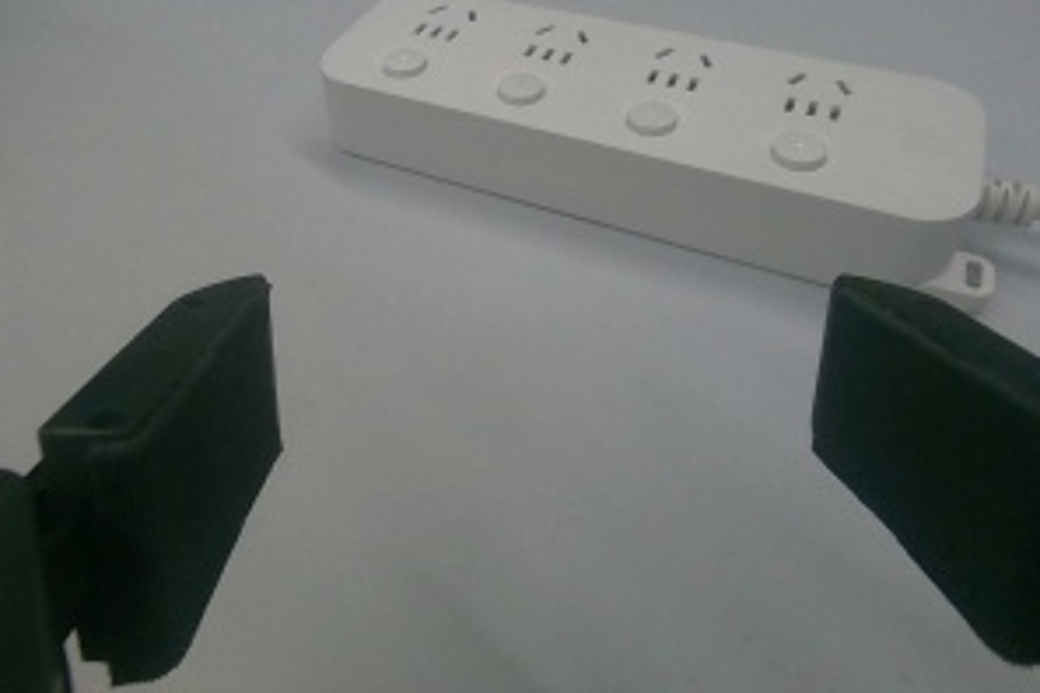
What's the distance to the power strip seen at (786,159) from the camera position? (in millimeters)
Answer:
205mm
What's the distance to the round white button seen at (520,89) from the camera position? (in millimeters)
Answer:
235mm
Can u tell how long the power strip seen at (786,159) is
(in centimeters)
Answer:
19.0cm
